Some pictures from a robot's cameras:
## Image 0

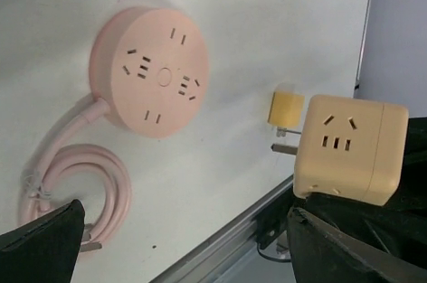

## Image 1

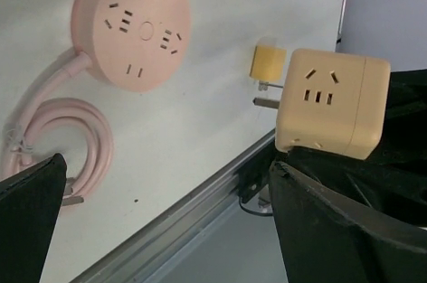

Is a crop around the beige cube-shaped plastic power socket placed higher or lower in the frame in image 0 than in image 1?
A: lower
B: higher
A
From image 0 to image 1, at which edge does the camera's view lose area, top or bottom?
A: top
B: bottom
A
